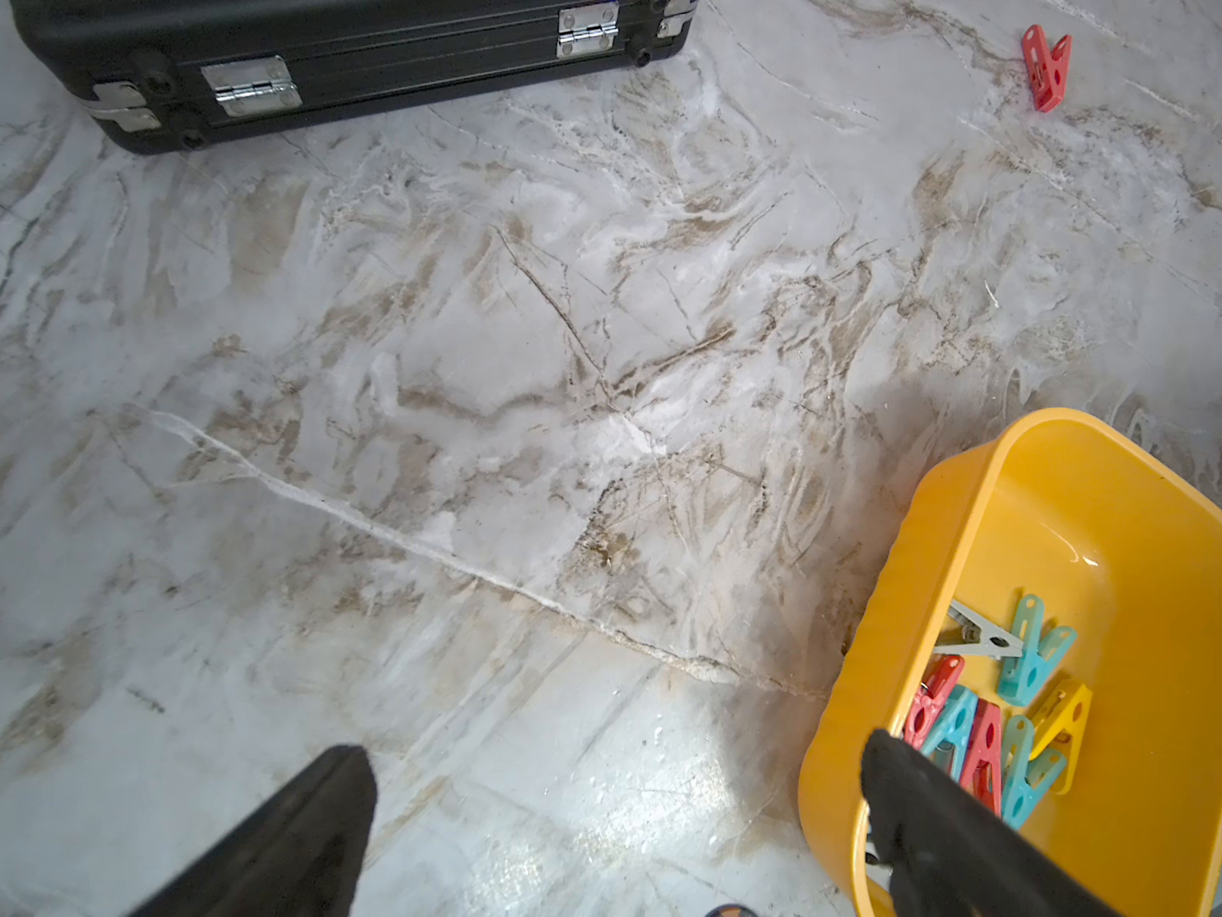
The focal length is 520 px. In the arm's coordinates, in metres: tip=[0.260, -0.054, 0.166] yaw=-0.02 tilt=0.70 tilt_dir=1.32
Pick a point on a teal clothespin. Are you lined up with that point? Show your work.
Teal clothespin: pixel (1026, 670)
Spot straight below the gripper: (560, 657)
Error right in the picture ~ 0.250 m
Error up in the picture ~ -0.012 m
Picture right, in the arm's axes = (cos(yaw), sin(yaw)) = (cos(-0.02), sin(-0.02)) = (1.000, -0.020)
Picture up, in the arm's axes = (-sin(yaw), cos(yaw)) = (0.020, 1.000)
Move = error right * picture right + error up * picture up = 0.250 * (1.000, -0.020) + (-0.012) * (0.020, 1.000) = (0.250, -0.017) m
Target = tip + move = (0.260, -0.054) + (0.250, -0.017) = (0.510, -0.071) m
Distance to move = sqrt(0.250**2 + (-0.017)**2) = 0.251 m
Lined up (within 0.02 m)? 0.251 >= 0.02, so no
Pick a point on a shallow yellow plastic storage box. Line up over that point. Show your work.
Shallow yellow plastic storage box: pixel (1057, 513)
Spot straight below the gripper: (560, 657)
Error right in the picture ~ 0.288 m
Error up in the picture ~ 0.069 m
Picture right, in the arm's axes = (cos(yaw), sin(yaw)) = (cos(-0.02), sin(-0.02)) = (1.000, -0.020)
Picture up, in the arm's axes = (-sin(yaw), cos(yaw)) = (0.020, 1.000)
Move = error right * picture right + error up * picture up = 0.288 * (1.000, -0.020) + 0.069 * (0.020, 1.000) = (0.289, 0.063) m
Target = tip + move = (0.260, -0.054) + (0.289, 0.063) = (0.549, 0.009) m
Distance to move = sqrt(0.289**2 + 0.063**2) = 0.296 m
Already lined up (within 0.02 m)? 0.296 >= 0.02, so no
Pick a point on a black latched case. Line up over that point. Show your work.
Black latched case: pixel (186, 74)
Spot straight below the gripper: (560, 657)
Error right in the picture ~ -0.159 m
Error up in the picture ~ 0.222 m
Picture right, in the arm's axes = (cos(yaw), sin(yaw)) = (cos(-0.02), sin(-0.02)) = (1.000, -0.020)
Picture up, in the arm's axes = (-sin(yaw), cos(yaw)) = (0.020, 1.000)
Move = error right * picture right + error up * picture up = -0.159 * (1.000, -0.020) + 0.222 * (0.020, 1.000) = (-0.155, 0.225) m
Target = tip + move = (0.260, -0.054) + (-0.155, 0.225) = (0.105, 0.171) m
Distance to move = sqrt((-0.155)**2 + 0.225**2) = 0.273 m
Already lined up (within 0.02 m)? 0.273 >= 0.02, so no
